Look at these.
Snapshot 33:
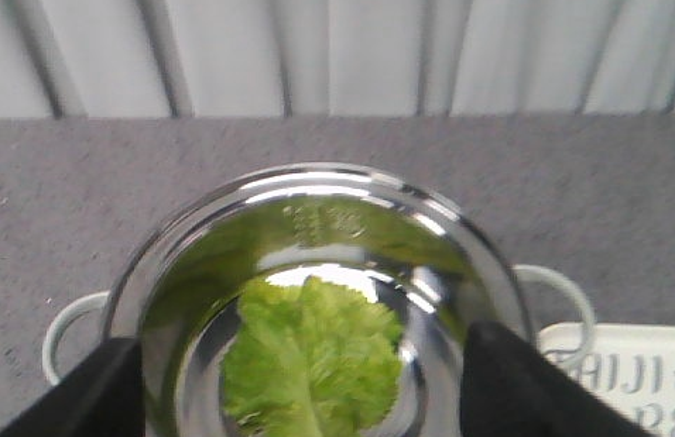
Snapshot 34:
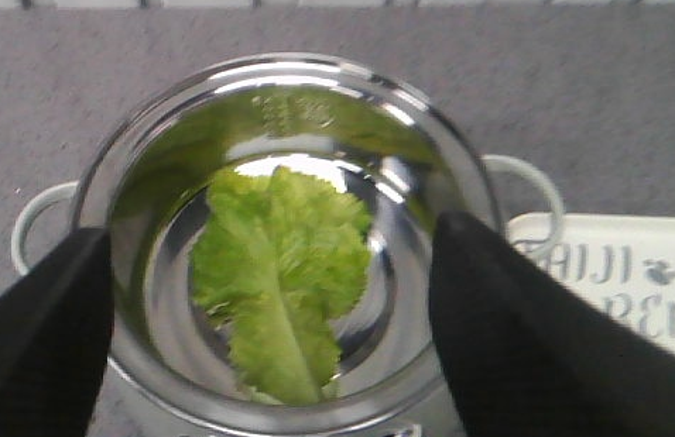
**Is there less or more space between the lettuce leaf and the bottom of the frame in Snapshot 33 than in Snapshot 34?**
Less

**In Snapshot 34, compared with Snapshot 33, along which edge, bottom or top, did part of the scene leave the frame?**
Top

